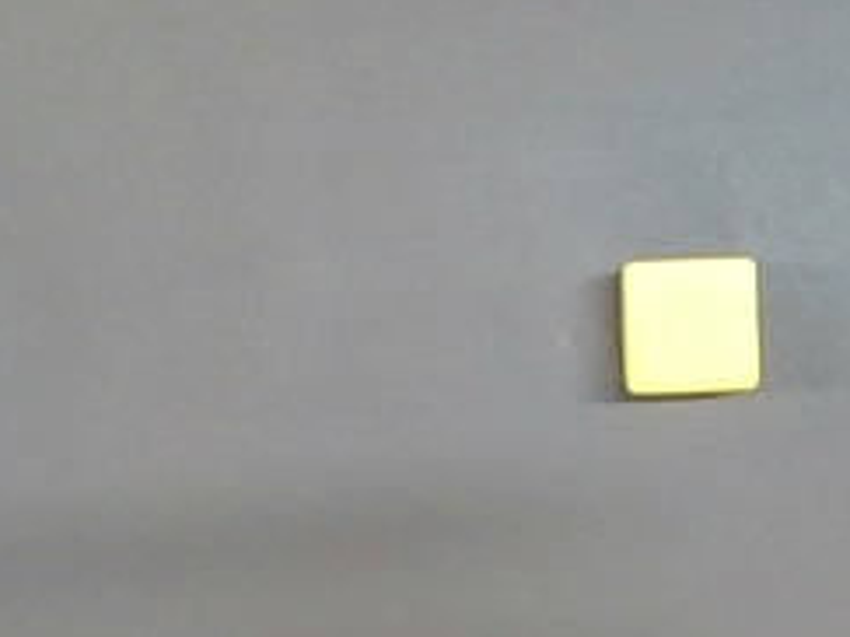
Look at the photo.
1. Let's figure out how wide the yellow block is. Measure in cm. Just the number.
5.3
